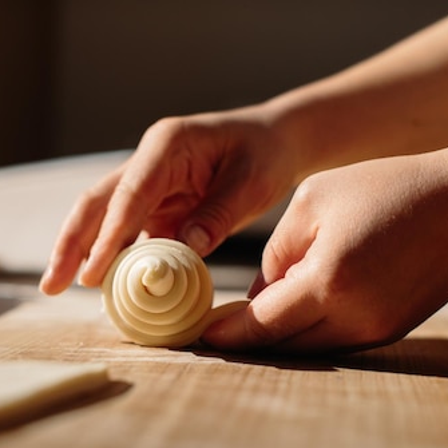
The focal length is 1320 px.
> Is the breadth of the pale dough @ (161, 294) smaller than 32 mm? Write 1 for yes and 0 for no.
0
> distance camera the pale dough @ (161, 294)
A rough figure will do.
I'd say 658 mm.
